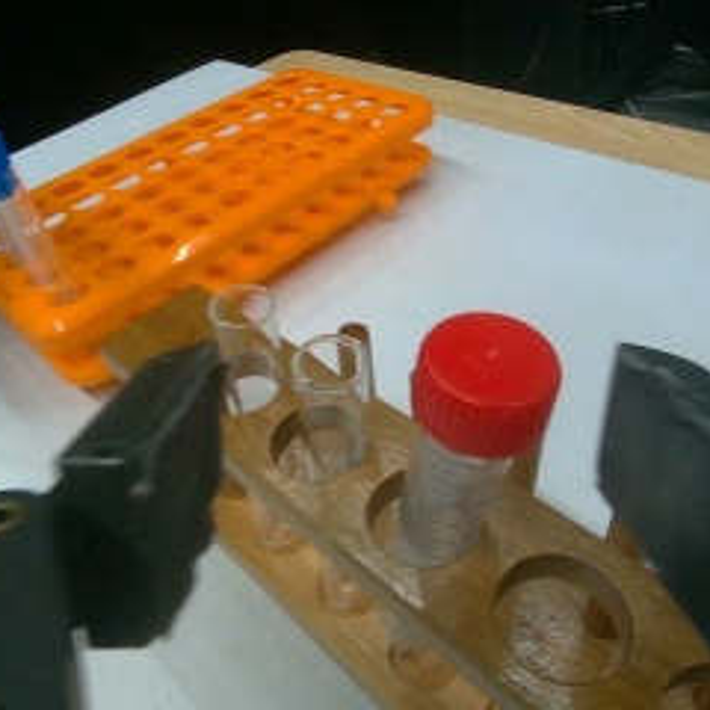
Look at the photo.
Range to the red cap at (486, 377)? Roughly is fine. The red cap at (486, 377) sits about 0.09 meters away.
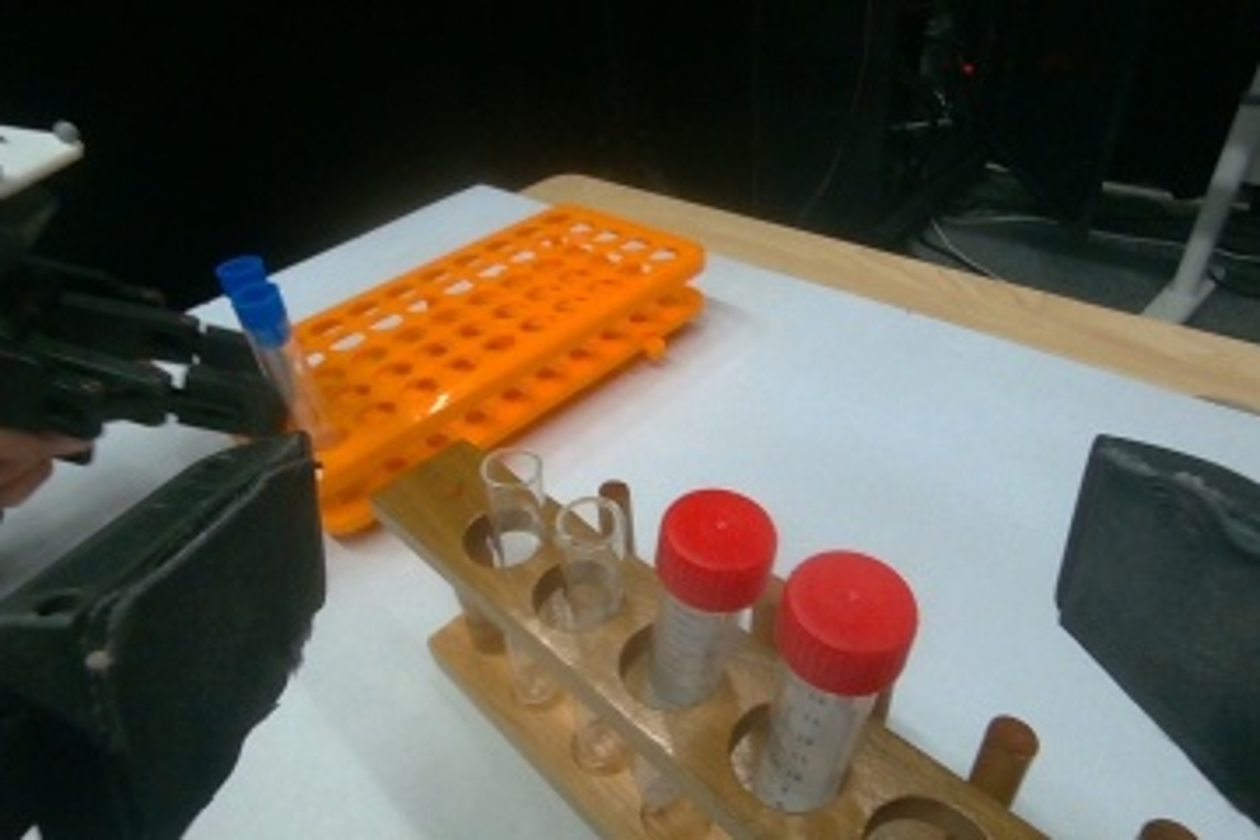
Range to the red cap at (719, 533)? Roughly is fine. The red cap at (719, 533) sits about 0.13 meters away.
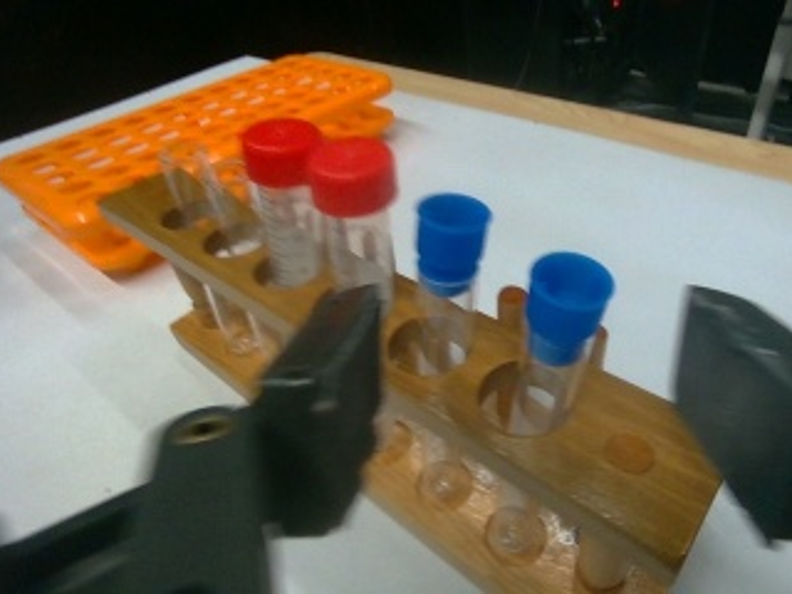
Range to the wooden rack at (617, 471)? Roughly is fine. The wooden rack at (617, 471) sits about 0.11 meters away.
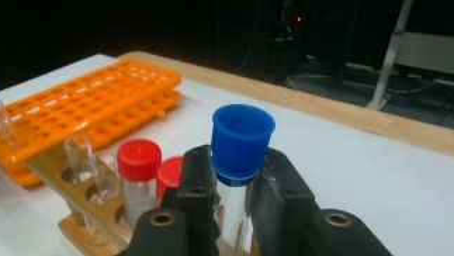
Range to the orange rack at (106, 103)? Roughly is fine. The orange rack at (106, 103) sits about 0.37 meters away.
